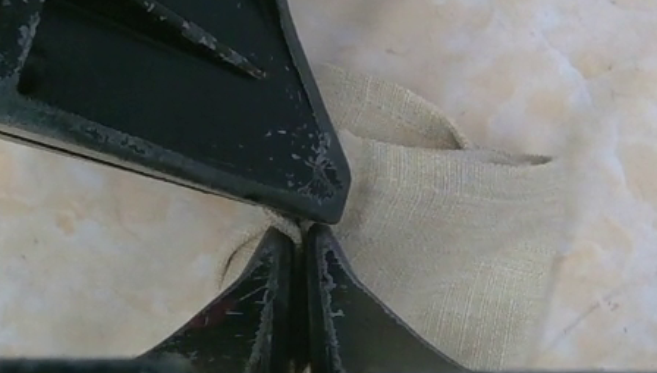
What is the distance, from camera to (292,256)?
0.12 metres

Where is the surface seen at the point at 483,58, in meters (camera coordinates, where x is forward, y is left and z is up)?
(0.206, -0.051, 0.042)

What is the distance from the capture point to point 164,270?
0.614 ft

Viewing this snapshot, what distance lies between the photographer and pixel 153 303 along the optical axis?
18.5 cm

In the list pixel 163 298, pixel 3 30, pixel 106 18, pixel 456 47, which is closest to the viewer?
pixel 3 30

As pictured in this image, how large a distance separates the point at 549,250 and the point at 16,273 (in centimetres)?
15.9

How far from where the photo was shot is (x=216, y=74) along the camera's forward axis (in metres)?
0.12

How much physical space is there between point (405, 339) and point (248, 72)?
0.199 feet

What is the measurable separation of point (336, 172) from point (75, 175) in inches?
3.61

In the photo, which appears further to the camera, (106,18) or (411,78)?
(411,78)

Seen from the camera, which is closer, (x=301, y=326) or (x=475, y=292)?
(x=301, y=326)

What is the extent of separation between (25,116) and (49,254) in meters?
0.11

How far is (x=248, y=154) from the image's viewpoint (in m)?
0.12

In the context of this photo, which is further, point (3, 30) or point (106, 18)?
point (106, 18)

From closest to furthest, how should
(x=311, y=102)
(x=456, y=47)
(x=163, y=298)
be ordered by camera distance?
(x=311, y=102) < (x=163, y=298) < (x=456, y=47)

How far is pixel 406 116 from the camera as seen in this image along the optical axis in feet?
0.65

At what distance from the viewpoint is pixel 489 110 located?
203 millimetres

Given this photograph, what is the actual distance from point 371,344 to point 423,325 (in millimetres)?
112

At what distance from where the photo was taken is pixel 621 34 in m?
0.21

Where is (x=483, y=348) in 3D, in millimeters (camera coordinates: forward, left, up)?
(190, -46, -48)

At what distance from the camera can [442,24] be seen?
0.21 meters

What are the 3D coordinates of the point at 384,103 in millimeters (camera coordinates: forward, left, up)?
(199, -18, 26)
